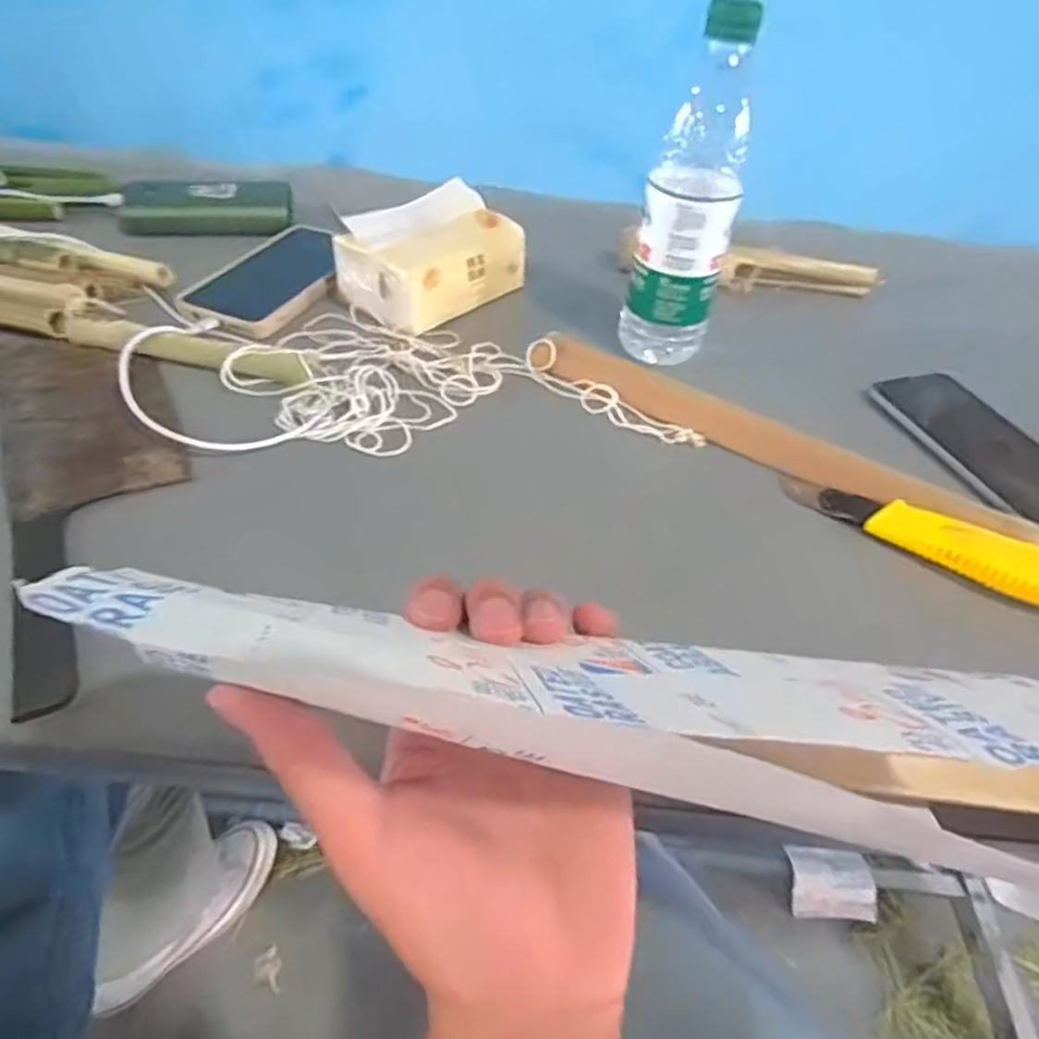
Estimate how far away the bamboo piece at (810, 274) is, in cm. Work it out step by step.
Edges: (721, 265), (881, 281)
Real size: about 14.4 cm
Size in pixels = sqrt((881 - 721)^2 + (281 - 265)^2) = 161 px
Focal length: about 710 px
Distance from the camera = focal length * real size / size in pixels = 710 * 14.4 / 161 = 63.5 cm
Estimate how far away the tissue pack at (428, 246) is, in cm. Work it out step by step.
Edges: (338, 290), (522, 226)
Real size: about 15.6 cm
Size in pixels = sqrt((522 - 338)^2 + (290 - 226)^2) = 195 px
Distance from the camera = focal length * real size / size in pixels = 710 * 15.6 / 195 = 56.8 cm
